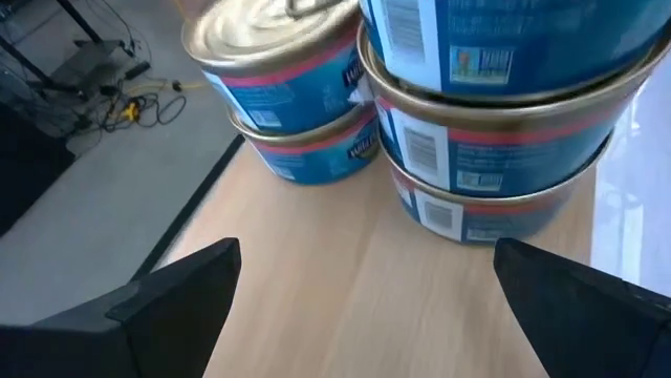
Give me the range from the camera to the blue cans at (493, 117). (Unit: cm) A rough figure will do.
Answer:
9 cm
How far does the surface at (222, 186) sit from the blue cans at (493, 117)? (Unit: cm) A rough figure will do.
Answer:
16 cm
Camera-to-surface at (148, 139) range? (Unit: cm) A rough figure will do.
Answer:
196 cm
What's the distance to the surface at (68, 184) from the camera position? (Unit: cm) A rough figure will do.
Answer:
190 cm
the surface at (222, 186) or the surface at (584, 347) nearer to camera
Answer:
the surface at (584, 347)
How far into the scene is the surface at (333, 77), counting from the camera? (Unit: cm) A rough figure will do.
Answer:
14 cm
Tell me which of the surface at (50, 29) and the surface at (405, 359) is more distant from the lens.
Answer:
the surface at (50, 29)
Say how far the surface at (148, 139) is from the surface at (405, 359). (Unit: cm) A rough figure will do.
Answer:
218 cm
